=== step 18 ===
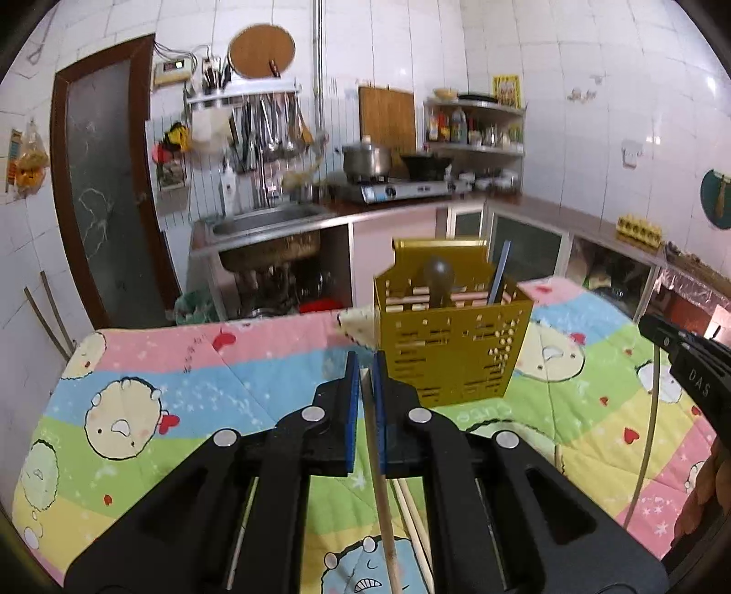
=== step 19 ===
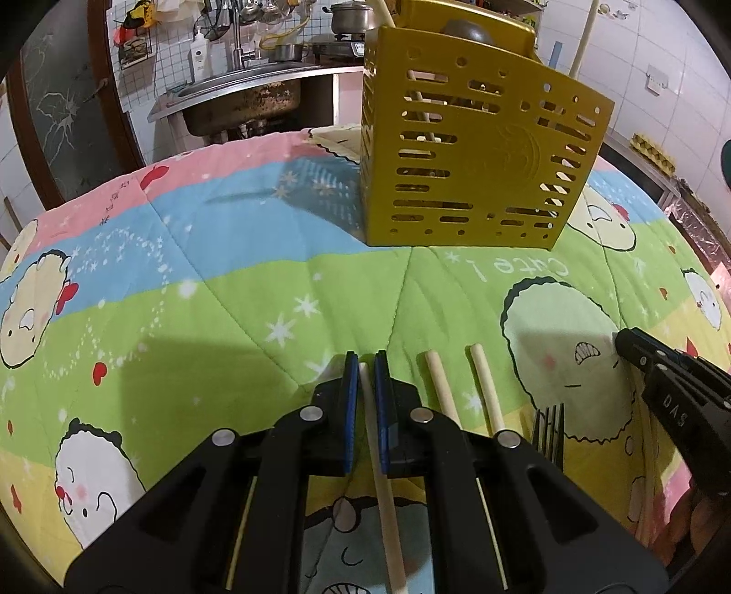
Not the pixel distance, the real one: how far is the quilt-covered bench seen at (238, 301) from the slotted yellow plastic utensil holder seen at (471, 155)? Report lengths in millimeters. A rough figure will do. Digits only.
150
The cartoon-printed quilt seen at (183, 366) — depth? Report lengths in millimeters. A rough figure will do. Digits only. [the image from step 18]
339
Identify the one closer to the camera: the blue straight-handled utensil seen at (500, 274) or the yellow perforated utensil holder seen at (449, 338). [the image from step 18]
yellow perforated utensil holder
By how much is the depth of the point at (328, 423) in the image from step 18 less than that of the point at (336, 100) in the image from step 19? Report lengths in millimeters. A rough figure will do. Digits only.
771
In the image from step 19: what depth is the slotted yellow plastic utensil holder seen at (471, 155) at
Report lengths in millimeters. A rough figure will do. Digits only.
132
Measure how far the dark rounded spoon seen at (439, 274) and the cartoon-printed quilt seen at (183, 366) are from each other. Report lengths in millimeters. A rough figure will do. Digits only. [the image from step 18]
368
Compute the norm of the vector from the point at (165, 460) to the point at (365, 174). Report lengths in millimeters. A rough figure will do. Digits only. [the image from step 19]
197
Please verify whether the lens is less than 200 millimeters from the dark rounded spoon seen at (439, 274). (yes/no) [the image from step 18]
no
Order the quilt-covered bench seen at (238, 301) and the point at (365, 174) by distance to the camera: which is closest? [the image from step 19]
quilt-covered bench seen at (238, 301)
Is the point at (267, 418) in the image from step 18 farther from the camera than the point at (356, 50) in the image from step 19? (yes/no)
no
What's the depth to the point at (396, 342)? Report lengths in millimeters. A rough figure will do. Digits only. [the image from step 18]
248
